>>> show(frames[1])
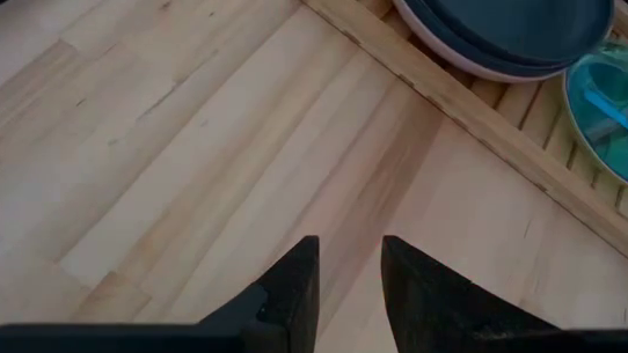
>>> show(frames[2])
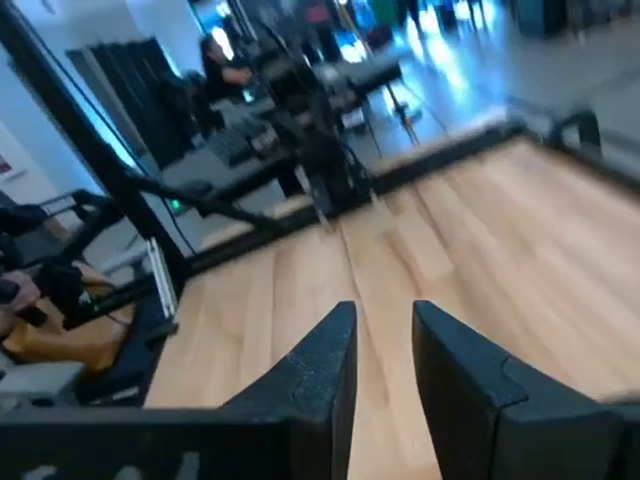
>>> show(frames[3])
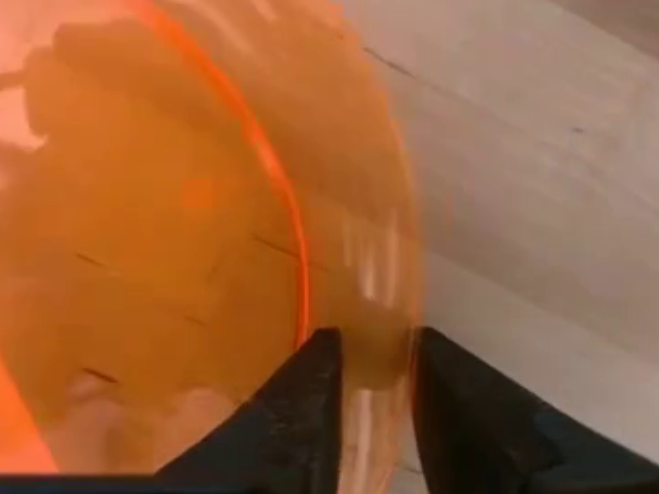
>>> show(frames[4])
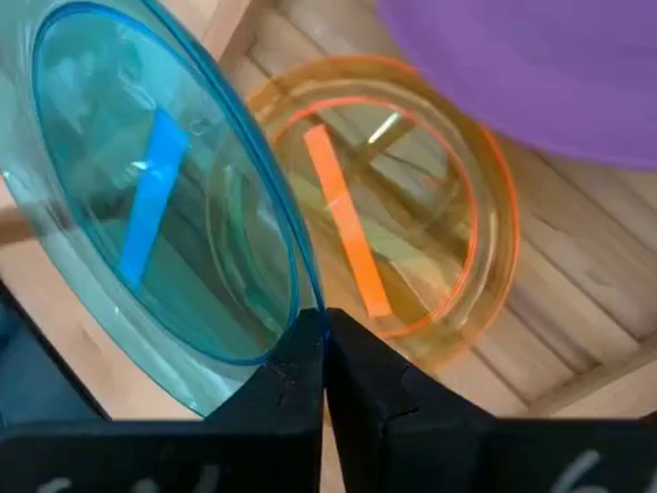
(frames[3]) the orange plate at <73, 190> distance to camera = 99 millimetres
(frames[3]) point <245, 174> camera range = 97 millimetres
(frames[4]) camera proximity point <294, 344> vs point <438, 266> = point <294, 344>
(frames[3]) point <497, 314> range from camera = 95 millimetres
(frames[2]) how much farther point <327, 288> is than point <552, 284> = 180 millimetres
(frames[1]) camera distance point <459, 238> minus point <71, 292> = 73 millimetres
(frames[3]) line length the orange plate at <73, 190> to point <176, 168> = 18 millimetres
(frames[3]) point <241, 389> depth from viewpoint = 106 millimetres
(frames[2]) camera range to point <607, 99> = 2660 millimetres
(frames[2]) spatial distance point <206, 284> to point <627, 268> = 671 millimetres
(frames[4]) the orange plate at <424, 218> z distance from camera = 196 millimetres
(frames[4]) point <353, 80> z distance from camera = 195 millimetres
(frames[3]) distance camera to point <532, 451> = 63 millimetres
